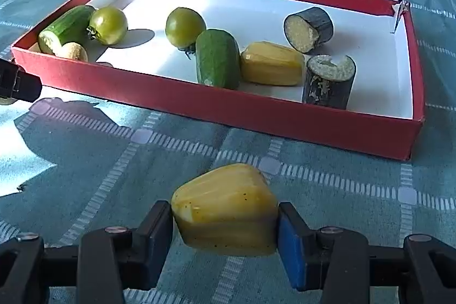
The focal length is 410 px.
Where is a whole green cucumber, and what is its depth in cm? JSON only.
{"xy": [216, 46], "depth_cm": 29.3}
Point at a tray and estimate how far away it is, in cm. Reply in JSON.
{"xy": [394, 91], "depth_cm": 31.0}
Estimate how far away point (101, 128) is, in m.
0.28
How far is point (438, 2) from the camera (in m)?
0.47
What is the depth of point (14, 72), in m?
0.19
